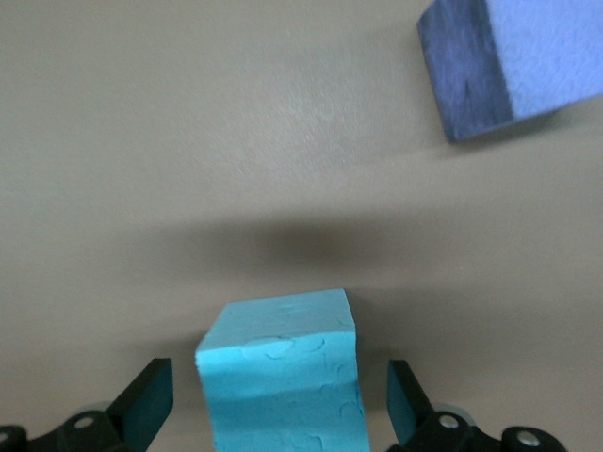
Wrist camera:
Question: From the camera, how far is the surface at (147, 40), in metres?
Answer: 0.171 m

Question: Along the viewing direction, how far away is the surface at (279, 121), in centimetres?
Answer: 17.6 cm

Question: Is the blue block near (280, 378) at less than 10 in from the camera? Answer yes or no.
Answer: Yes

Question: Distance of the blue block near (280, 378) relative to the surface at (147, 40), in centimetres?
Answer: 16.3 cm

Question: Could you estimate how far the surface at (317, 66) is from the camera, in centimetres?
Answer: 17.2 cm

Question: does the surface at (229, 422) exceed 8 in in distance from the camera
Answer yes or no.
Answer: No

